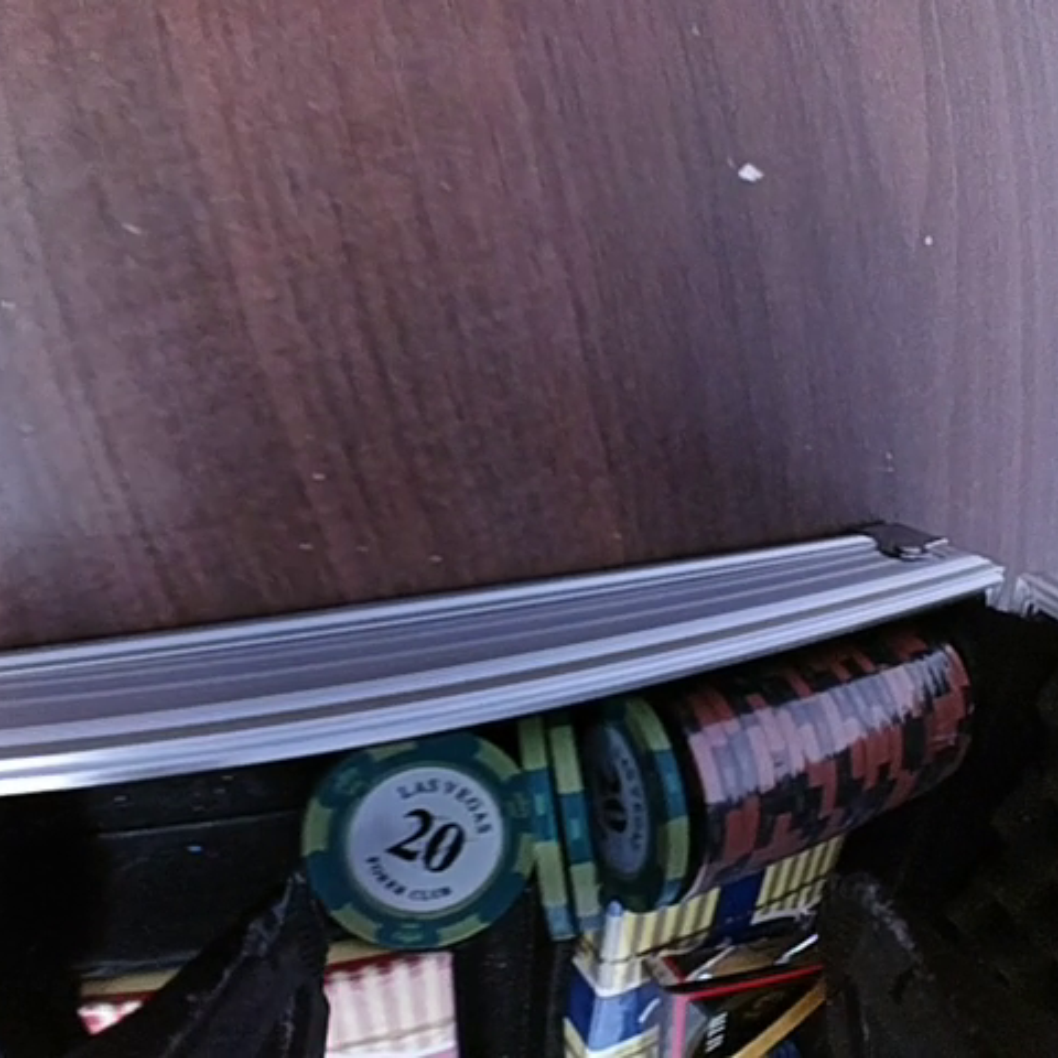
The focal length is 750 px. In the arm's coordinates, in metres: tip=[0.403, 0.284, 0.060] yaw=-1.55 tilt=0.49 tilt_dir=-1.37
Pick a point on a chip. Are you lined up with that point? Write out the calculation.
Chip: pixel (417, 827)
Going straight down, the gripper lands at: (494, 810)
Error right in the image ≈ -0.013 m
Error up in the image ≈ 0.000 m
Image right, in the arm's axes = (cos(yaw), sin(yaw)) = (cos(-1.55), sin(-1.55)) = (0.021, -1.000)
Image up, in the arm's axes = (-sin(yaw), cos(yaw)) = (1.000, 0.021)
Move = error right × image right + error up × image up = -0.013 × (0.021, -1.000) + 0.000 × (1.000, 0.021) = (0.000, 0.013) m
Target = tip + move = (0.403, 0.284) + (0.000, 0.013) = (0.403, 0.297) m
Distance to move = √(0.000² + 0.013²) = 0.013 m
Lined up (within 0.02 m)? 0.013 < 0.02, so yes
